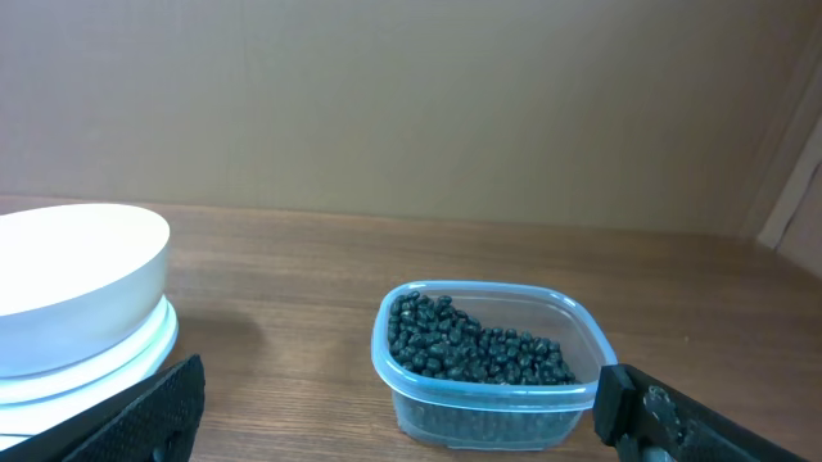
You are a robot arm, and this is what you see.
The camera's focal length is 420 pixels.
**how far the white bowl at pixel (x=84, y=250) from gripper fingers**
39.7 cm.

